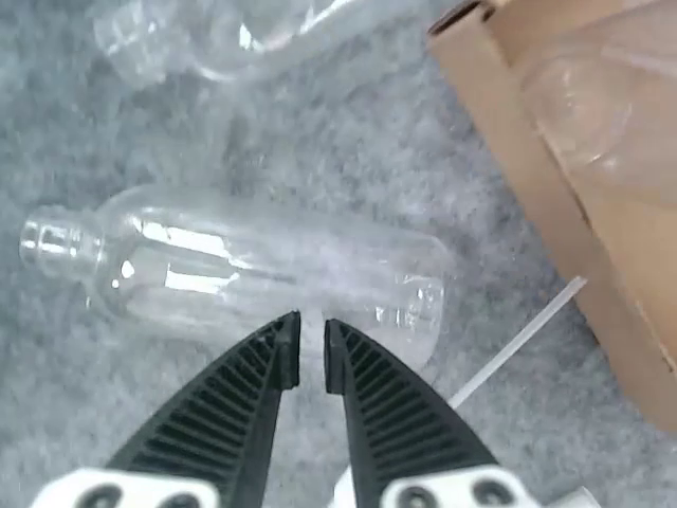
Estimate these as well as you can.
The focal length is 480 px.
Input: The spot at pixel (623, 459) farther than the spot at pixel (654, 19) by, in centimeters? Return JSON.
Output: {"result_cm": 3.9}
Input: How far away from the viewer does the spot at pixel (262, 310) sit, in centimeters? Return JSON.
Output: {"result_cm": 16.1}
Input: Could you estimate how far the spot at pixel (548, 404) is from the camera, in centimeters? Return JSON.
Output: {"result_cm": 17.5}
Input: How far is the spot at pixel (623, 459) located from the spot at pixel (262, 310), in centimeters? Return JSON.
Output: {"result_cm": 14.8}
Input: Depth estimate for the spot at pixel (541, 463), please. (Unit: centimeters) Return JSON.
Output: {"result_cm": 18.0}
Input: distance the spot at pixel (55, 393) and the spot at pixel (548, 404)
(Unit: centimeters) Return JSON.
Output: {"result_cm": 17.4}
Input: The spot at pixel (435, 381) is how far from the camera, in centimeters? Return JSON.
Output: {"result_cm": 17.0}
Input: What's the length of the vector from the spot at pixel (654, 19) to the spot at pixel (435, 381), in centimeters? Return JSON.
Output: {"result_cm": 13.4}
